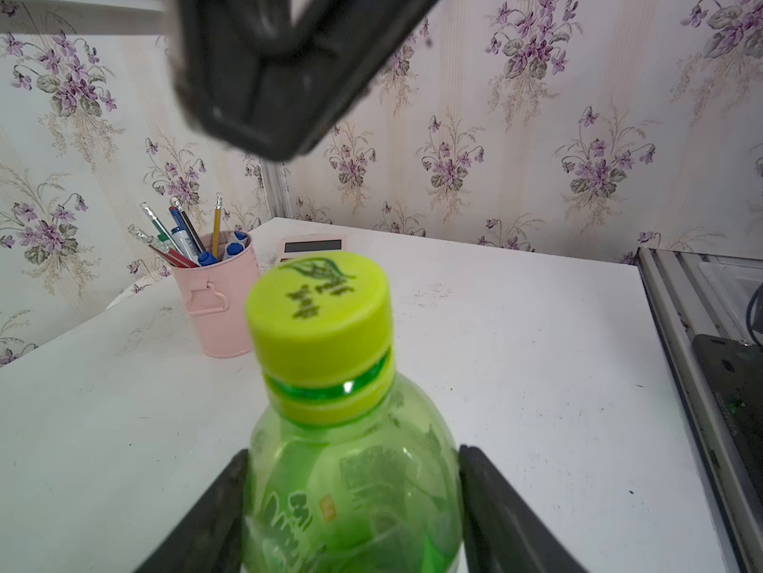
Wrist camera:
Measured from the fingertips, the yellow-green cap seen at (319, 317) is 55 millimetres away.
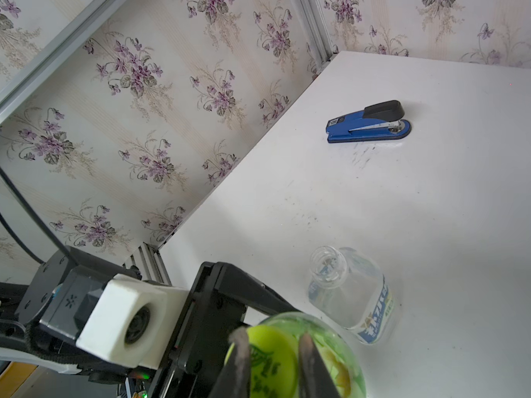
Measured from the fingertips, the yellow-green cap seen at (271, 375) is 8 millimetres away.
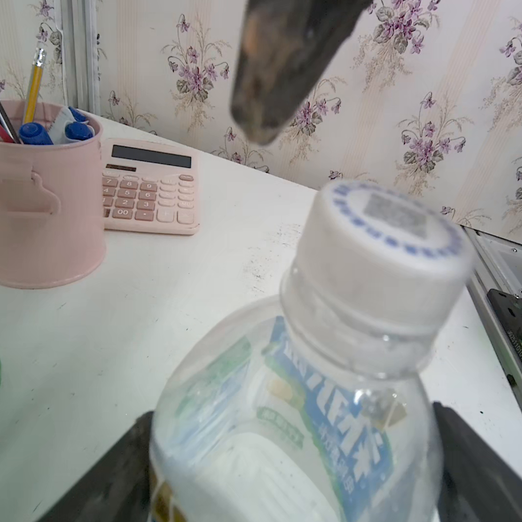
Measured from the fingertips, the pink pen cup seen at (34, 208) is 245 millimetres away.
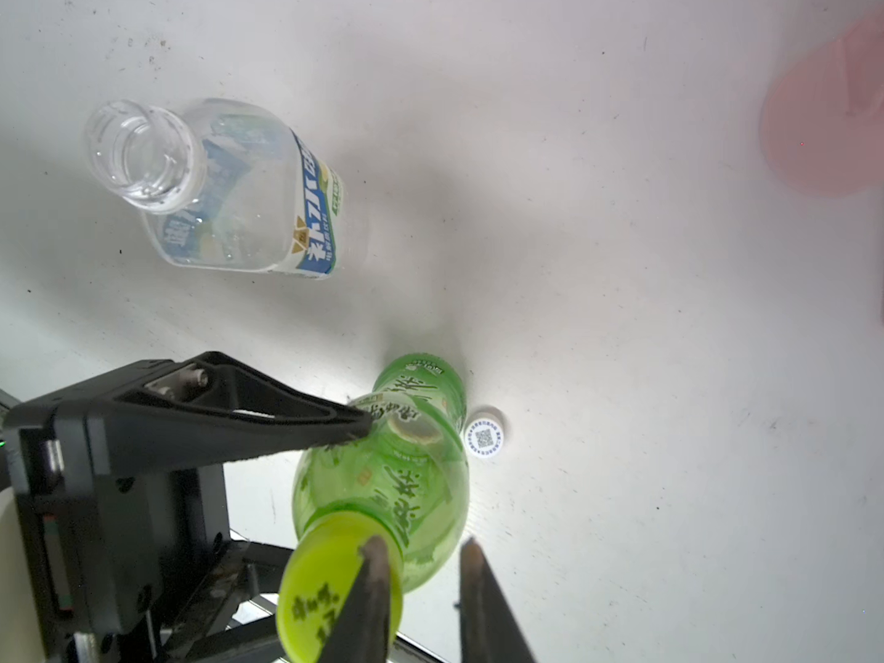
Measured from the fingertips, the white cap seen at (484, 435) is 224 millimetres away.
